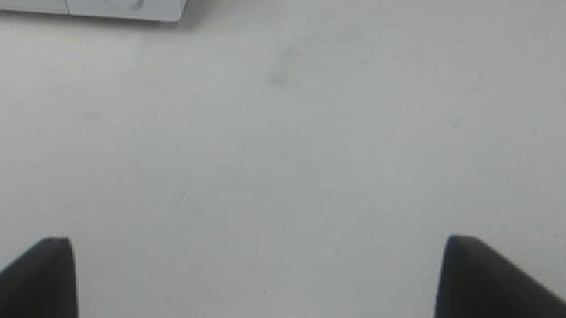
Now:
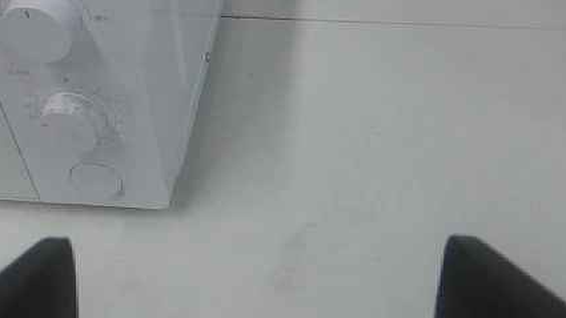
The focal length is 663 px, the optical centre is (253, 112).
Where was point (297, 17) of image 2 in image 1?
out of view
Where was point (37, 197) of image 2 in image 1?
[66, 9]
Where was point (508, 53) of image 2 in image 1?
out of view
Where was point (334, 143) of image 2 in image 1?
out of view
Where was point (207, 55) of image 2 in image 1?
out of view
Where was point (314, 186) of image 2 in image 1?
[310, 12]
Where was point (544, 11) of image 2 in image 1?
out of view
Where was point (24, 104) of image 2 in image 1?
out of view
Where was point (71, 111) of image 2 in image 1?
out of view
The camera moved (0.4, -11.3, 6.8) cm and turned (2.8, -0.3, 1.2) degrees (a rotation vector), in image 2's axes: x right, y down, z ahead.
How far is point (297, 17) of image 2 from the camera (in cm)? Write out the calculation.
Same point in image 1: out of view, so can't triangulate
Estimated depth ~ 63.9 cm
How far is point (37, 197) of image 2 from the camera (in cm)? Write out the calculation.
Same point in image 1: (66, 9)
Lens distortion: small
Corrected for the turn = (66, 9) rotated by (-2.8, 0.3, -1.2) degrees = (69, 46)
Disparity in y = 46 - 197 = -151 px
Pixels from centre = 46 - 112 = -66 px
Depth = (focal length * move down - pixels from centre * move ahead) / disparity = (663 * (-11.3) - (-66) * 6.8) / (-151) = (-7491.9 - (-448.8)) / (-151) = -7043.1 / (-151) = 46.6 cm
